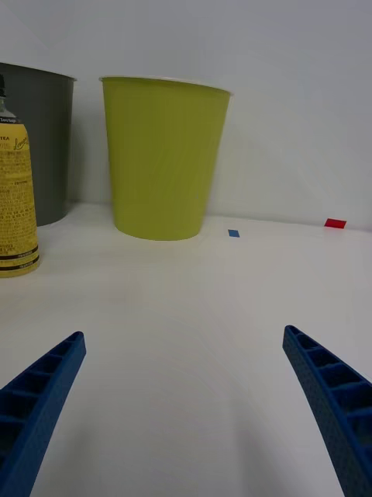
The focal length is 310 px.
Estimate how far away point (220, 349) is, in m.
0.272
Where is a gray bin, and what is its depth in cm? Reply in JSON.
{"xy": [38, 139], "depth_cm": 44.5}
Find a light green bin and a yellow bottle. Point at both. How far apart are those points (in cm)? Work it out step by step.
Light green bin: pixel (164, 155), depth ≈ 43.5 cm
Yellow bottle: pixel (16, 203), depth ≈ 31.8 cm
Offset across the image ≈ 17.1 cm
Depth offset = 43.5 − 31.8 = 11.7 cm
Distance = √(offset across the image² + depth offset²) = √(17.1² + 11.7²) = 20.7 cm
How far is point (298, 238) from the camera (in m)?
0.579
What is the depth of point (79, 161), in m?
0.621
